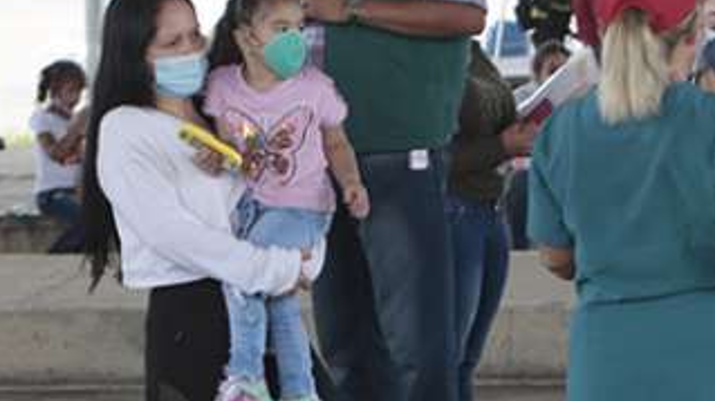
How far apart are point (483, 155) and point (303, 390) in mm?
2241

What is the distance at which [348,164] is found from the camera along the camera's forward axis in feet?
26.1

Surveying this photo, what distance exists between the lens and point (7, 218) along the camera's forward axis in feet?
59.9

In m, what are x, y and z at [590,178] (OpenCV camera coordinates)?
(0.44, -0.04, 6.49)

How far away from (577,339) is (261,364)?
3.50ft

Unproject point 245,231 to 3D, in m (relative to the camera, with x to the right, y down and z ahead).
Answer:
(-0.25, 0.07, 7.66)

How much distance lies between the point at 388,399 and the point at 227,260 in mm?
1284

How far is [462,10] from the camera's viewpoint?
8265mm

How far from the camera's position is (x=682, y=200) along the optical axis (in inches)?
252

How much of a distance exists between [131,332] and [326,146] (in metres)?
5.77

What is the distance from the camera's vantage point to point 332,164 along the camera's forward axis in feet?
26.1

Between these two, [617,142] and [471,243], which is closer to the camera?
[617,142]

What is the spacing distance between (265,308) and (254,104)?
1.71ft

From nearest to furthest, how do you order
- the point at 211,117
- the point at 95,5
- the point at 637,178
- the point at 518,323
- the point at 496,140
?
the point at 637,178 < the point at 211,117 < the point at 496,140 < the point at 518,323 < the point at 95,5

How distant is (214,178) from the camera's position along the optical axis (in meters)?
7.45

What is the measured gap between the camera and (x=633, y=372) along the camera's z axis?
6433mm

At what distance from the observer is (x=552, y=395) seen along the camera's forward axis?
42.9ft

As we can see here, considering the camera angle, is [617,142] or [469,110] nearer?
[617,142]

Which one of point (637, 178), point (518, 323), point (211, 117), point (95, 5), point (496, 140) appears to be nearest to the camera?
point (637, 178)

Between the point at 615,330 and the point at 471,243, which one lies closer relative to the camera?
the point at 615,330

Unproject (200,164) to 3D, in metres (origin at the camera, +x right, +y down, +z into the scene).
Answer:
(-0.34, -0.08, 7.44)

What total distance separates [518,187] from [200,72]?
8.11 metres

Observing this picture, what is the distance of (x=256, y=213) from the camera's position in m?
7.66
